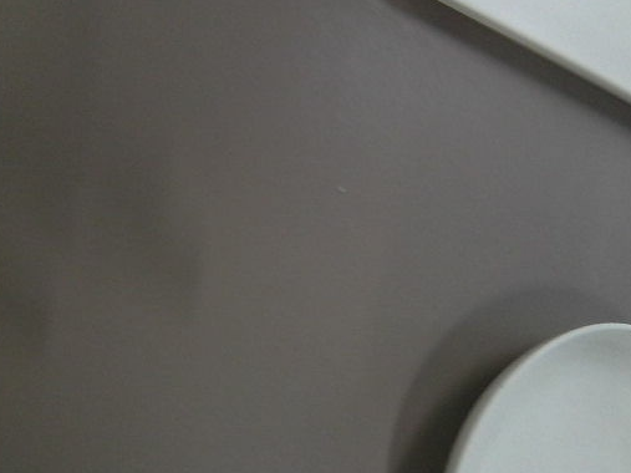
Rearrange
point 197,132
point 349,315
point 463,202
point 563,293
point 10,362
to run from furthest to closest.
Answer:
1. point 563,293
2. point 463,202
3. point 349,315
4. point 197,132
5. point 10,362

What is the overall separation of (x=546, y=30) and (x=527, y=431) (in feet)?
0.720

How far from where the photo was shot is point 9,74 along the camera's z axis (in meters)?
0.228

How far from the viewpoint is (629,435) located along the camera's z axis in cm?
34.3

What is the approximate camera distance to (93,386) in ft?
0.775

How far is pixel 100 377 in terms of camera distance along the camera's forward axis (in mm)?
237

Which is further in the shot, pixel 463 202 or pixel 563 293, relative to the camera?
pixel 563 293

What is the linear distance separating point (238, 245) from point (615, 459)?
0.259m

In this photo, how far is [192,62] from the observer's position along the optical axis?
0.835 feet

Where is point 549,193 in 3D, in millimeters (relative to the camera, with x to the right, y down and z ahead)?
(132, -24, 331)

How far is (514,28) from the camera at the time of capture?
0.317m

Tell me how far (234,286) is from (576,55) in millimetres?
233

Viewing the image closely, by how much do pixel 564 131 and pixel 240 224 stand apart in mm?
197

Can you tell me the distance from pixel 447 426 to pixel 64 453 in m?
0.186

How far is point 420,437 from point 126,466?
0.145 meters

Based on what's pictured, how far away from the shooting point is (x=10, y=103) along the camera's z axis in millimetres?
228

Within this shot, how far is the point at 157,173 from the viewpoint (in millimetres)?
248

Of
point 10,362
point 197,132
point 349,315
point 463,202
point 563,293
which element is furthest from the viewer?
point 563,293

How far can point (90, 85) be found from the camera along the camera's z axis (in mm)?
239

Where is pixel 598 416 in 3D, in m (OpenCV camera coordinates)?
(0.162, 0.104, 0.333)

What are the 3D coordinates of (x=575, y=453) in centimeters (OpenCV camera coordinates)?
(14.7, 12.3, 32.6)

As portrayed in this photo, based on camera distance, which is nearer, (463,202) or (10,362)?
(10,362)

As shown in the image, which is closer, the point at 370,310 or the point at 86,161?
the point at 86,161
